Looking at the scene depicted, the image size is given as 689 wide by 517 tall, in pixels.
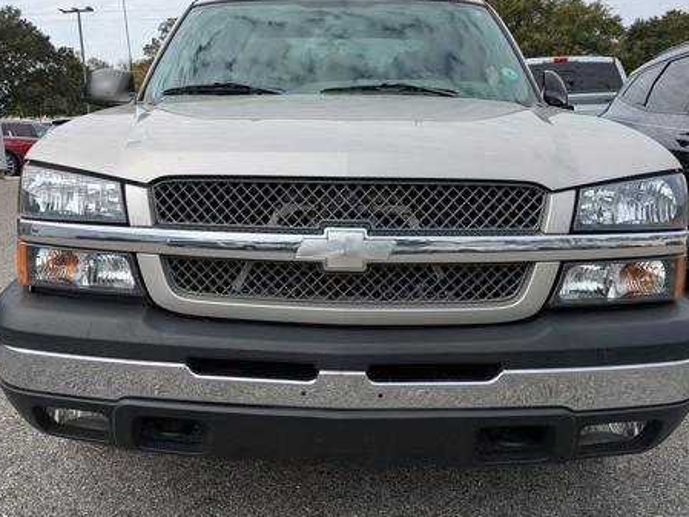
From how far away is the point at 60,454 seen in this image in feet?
8.45

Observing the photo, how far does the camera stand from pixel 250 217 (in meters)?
1.85

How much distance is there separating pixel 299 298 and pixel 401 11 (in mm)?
1923

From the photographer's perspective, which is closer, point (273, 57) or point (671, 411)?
point (671, 411)

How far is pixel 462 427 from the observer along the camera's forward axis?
1.80 m

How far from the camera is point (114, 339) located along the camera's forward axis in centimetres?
178

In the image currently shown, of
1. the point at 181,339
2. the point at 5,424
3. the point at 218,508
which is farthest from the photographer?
the point at 5,424

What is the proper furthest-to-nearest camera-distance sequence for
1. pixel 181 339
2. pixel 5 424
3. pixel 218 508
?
1. pixel 5 424
2. pixel 218 508
3. pixel 181 339

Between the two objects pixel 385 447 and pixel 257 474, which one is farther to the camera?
pixel 257 474

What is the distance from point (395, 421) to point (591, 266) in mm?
672

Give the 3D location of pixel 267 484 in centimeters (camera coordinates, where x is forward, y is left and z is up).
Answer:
(239, 26, -77)

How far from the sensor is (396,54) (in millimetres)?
3040

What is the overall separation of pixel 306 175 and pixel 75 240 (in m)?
0.66

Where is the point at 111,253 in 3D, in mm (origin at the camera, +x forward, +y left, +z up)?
(1873, 632, 13)

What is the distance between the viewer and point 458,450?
1.83 m

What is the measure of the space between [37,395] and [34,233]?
1.47ft

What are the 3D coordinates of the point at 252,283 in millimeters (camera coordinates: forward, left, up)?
(1872, 247, -66)

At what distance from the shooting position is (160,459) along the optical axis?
2.53 meters

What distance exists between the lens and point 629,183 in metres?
1.97

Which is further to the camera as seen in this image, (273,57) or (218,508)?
(273,57)

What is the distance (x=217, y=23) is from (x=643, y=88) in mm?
3664

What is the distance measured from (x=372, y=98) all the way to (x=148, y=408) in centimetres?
143

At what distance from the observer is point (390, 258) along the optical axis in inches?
71.9
